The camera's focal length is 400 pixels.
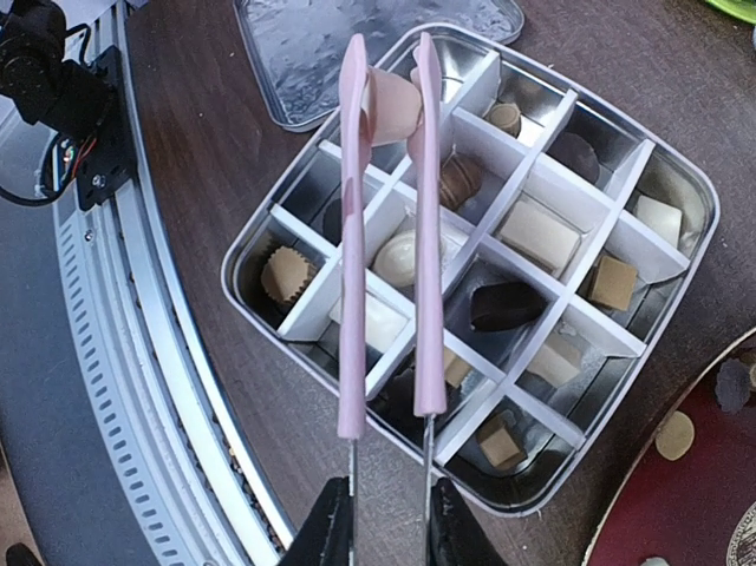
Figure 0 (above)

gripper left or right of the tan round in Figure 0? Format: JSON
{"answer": "left"}
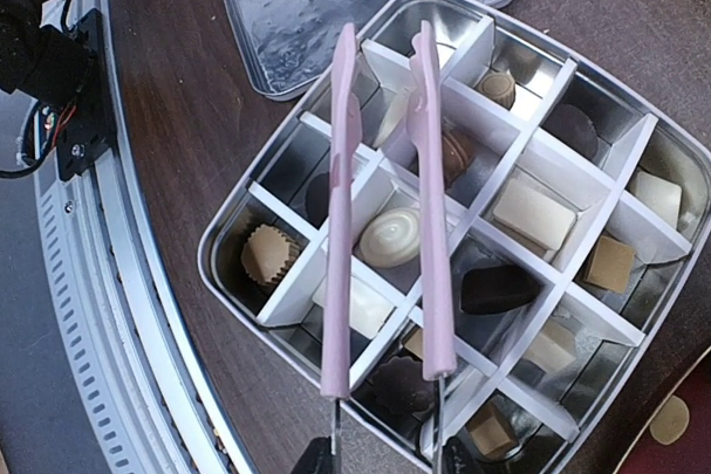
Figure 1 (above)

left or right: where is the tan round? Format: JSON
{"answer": "right"}
